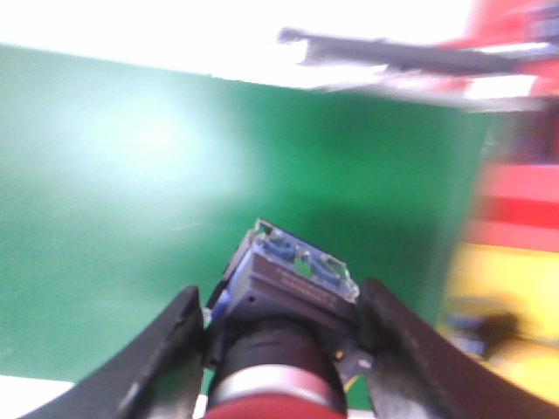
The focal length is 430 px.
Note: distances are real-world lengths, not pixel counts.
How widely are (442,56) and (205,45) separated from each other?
0.123m

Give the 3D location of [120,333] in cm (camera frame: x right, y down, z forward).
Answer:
(-7.1, 6.1, 19.7)

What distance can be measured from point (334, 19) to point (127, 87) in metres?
0.121

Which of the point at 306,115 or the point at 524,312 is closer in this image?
the point at 306,115

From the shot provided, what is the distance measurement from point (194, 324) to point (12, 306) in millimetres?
141

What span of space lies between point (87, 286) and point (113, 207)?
3.8 cm

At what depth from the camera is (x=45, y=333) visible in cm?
19.5

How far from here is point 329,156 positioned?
183 mm

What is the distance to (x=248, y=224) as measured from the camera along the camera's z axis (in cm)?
18.9

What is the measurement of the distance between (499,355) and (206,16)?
0.763ft

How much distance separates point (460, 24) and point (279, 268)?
19.9 cm

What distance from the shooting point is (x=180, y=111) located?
0.581 ft

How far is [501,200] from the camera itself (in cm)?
25.0

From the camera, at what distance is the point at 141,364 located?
76 millimetres

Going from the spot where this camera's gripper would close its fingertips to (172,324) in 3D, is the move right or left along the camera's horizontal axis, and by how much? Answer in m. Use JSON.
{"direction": "left", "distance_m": 0.025}

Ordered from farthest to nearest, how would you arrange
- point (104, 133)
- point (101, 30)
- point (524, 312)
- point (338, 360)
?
point (524, 312)
point (101, 30)
point (104, 133)
point (338, 360)

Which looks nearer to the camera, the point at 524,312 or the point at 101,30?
the point at 101,30

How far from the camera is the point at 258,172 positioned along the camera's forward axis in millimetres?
184

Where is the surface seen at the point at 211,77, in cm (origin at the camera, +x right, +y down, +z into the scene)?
(-2.6, -4.9, 17.4)

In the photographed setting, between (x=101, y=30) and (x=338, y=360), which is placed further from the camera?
(x=101, y=30)

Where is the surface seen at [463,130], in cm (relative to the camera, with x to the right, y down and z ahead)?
(7.9, -2.9, 18.3)

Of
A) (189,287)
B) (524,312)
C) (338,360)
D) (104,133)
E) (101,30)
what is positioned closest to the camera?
(338,360)

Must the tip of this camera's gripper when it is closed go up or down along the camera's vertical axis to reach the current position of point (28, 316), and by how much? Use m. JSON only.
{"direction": "down", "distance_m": 0.020}

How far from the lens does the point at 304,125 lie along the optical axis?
179 mm

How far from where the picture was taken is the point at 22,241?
0.608 feet

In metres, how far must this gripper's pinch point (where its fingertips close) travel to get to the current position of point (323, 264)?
0.017

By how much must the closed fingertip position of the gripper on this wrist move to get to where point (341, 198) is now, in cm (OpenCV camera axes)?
(2.6, -3.2, 7.2)
